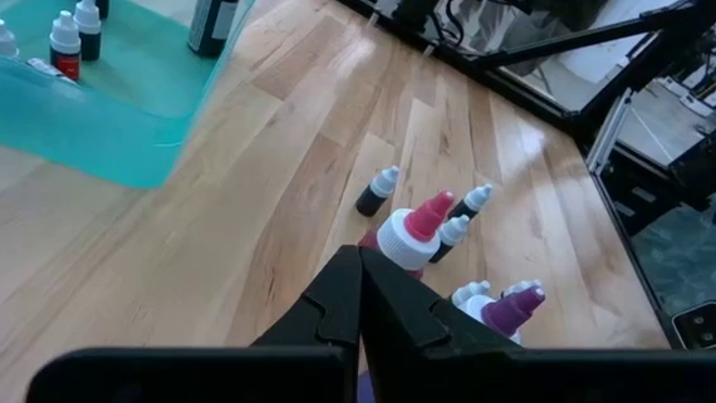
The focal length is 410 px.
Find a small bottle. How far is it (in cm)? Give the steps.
Location: (377, 192)
Edge pixels: (360, 213), (397, 167)
Size in the image = √((397 - 360)² + (213 - 167)²) = 59 px
True size ≈ 4.7 cm
Depth = focal length × true size / size in the image = 410 × 4.7 / 59 = 32.7 cm
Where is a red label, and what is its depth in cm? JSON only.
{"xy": [67, 62], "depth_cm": 28.6}
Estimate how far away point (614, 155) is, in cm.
72.1
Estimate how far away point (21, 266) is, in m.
0.194
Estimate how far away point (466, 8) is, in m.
0.717
